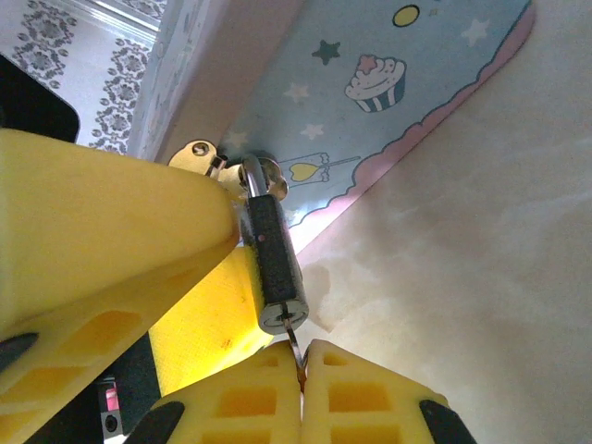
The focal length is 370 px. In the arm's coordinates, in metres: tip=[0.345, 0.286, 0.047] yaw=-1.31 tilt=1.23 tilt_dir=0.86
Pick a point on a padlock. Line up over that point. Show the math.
Padlock: pixel (275, 265)
Going straight down, the gripper lands at: (396, 367)
Gap right in the picture ~ 0.012 m (measured in the arm's xy plane; from this camera angle, the point appears left of the landing spot)
Gap up in the picture ~ 0.021 m
Picture right, in the arm's axes = (cos(yaw), sin(yaw)) = (cos(-1.31), sin(-1.31)) = (0.258, -0.966)
Picture up, in the arm's axes = (-sin(yaw), cos(yaw)) = (0.966, 0.258)
Move = gap right * picture right + gap up * picture up = 0.012 * (0.258, -0.966) + 0.021 * (0.966, 0.258) = (0.023, -0.006) m
Goal = tip + move = (0.345, 0.286) + (0.023, -0.006) = (0.368, 0.280) m
Length of the move = sqrt(0.023**2 + (-0.006)**2) = 0.024 m
Already lined up (within 0.02 m)? 0.024 >= 0.02, so no
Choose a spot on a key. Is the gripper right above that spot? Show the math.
Key: pixel (294, 343)
Going straight down, the gripper lands at: (396, 367)
Gap right in the picture ~ 0.006 m (measured in the arm's xy plane; from this camera angle, the point appears left of the landing spot)
Gap up in the picture ~ 0.004 m
Picture right, in the arm's axes = (cos(yaw), sin(yaw)) = (cos(-1.31), sin(-1.31)) = (0.258, -0.966)
Picture up, in the arm's axes = (-sin(yaw), cos(yaw)) = (0.966, 0.258)
Move = gap right * picture right + gap up * picture up = 0.006 * (0.258, -0.966) + 0.004 * (0.966, 0.258) = (0.005, -0.005) m
Goal = tip + move = (0.345, 0.286) + (0.005, -0.005) = (0.350, 0.281) m
Length of the move = sqrt(0.005**2 + (-0.005)**2) = 0.007 m
Lined up (within 0.02 m)? 0.007 < 0.02, so yes
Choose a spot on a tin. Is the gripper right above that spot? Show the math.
Tin: pixel (398, 103)
Going straight down, the gripper lands at: (396, 367)
Gap right in the picture ~ 0.032 m
Gap up in the picture ~ 0.067 m
Picture right, in the arm's axes = (cos(yaw), sin(yaw)) = (cos(-1.31), sin(-1.31)) = (0.258, -0.966)
Picture up, in the arm's axes = (-sin(yaw), cos(yaw)) = (0.966, 0.258)
Move = gap right * picture right + gap up * picture up = 0.032 * (0.258, -0.966) + 0.067 * (0.966, 0.258) = (0.073, -0.014) m
Goal = tip + move = (0.345, 0.286) + (0.073, -0.014) = (0.418, 0.272) m
Length of the move = sqrt(0.073**2 + (-0.014)**2) = 0.074 m
Lined up (within 0.02 m)? 0.074 >= 0.02, so no
